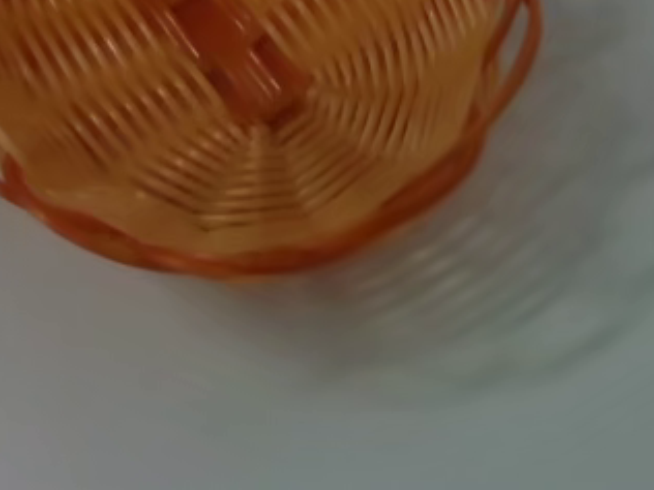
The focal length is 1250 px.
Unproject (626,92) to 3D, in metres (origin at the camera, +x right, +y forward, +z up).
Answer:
(0.066, 0.274, 0.034)

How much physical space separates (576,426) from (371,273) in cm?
5.4

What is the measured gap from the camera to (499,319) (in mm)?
253

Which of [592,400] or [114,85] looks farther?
[114,85]

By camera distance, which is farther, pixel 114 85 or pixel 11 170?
pixel 114 85

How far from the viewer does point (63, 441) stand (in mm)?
257

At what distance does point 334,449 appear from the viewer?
0.25 meters

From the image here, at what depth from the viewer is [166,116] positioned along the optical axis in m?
0.28

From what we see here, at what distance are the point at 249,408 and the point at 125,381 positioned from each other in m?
0.03

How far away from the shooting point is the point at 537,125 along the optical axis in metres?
0.27

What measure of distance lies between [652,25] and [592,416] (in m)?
0.10

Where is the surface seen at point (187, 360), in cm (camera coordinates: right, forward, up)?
(-2.9, 26.1, -2.4)

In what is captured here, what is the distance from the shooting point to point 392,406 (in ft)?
0.81

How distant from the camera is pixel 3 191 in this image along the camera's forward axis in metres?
0.24

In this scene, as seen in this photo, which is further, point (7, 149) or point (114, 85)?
point (114, 85)

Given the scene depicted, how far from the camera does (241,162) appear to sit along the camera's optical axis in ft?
0.88

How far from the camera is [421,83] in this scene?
0.863 ft

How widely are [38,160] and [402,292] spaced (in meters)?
0.08

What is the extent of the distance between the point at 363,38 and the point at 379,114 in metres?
0.02

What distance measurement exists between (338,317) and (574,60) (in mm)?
80

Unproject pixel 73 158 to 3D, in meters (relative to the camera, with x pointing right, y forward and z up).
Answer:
(-0.051, 0.264, 0.018)
